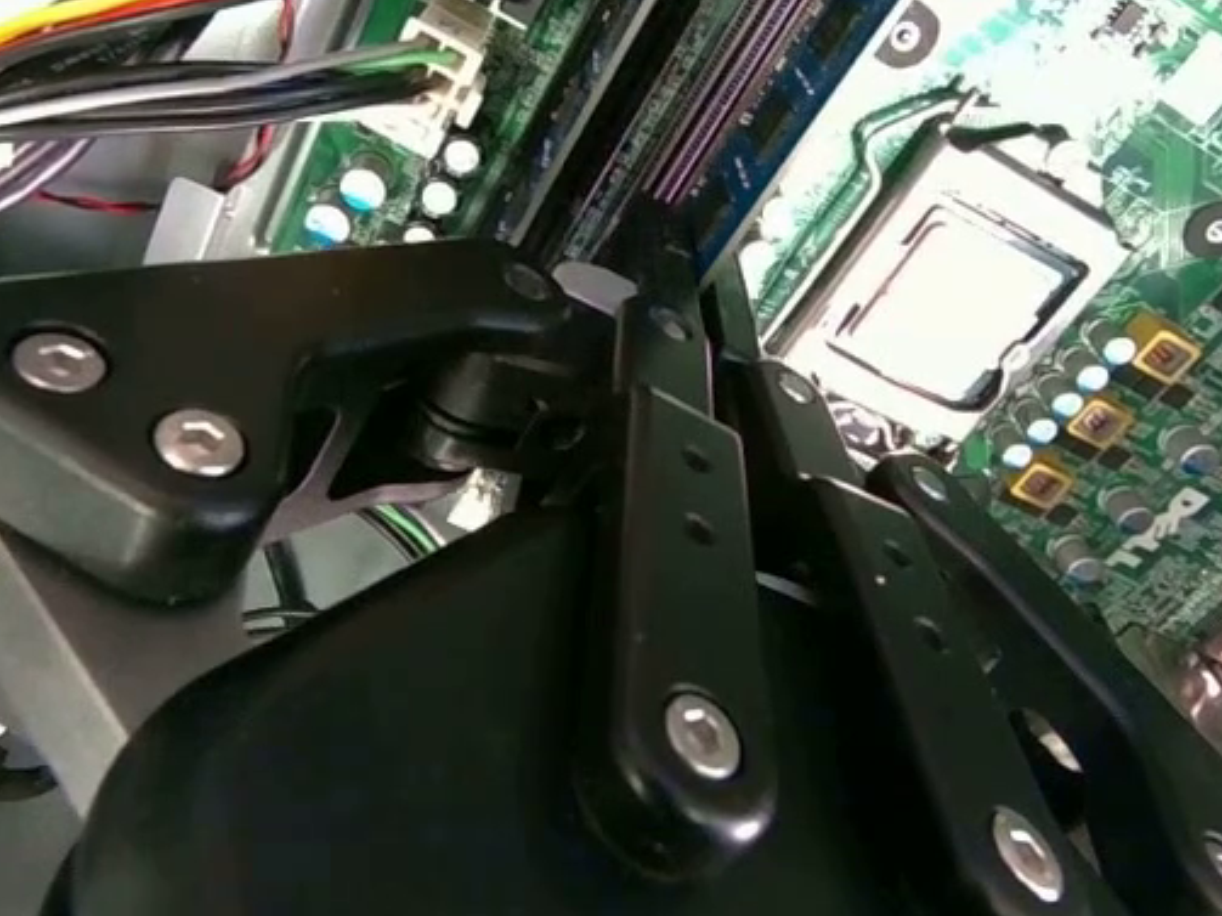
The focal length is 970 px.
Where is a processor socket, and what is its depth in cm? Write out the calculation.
Location: (960, 278)
Opposite edges: (869, 406), (1038, 175)
Span in pixels = √((1038 − 869)² + (406 − 175)²) = 286 px
True span ≈ 5.4 cm
Distance = focal length × true span ÷ span in pixels = 970 × 5.4 ÷ 286 = 18.3 cm
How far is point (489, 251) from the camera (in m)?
0.120
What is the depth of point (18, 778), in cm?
17.2
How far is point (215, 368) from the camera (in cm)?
8.2
